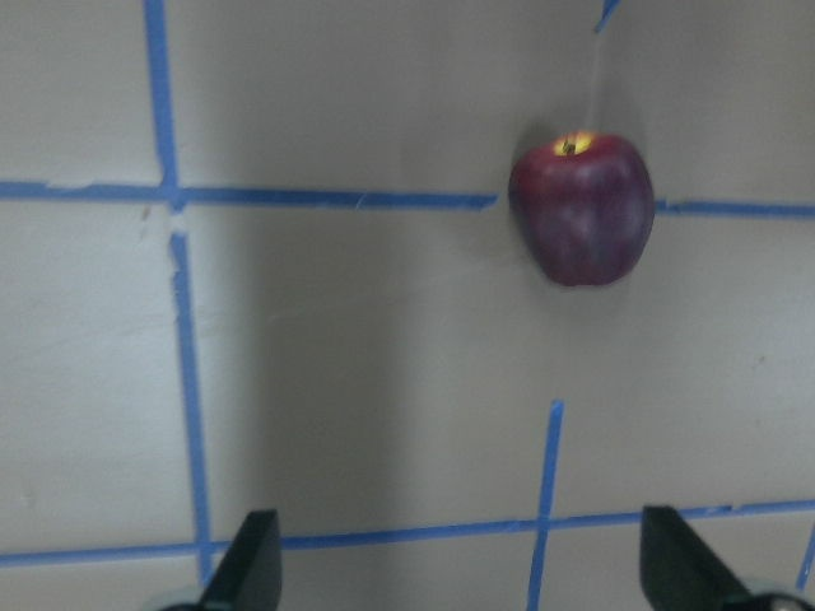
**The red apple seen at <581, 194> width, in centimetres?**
6.9 cm

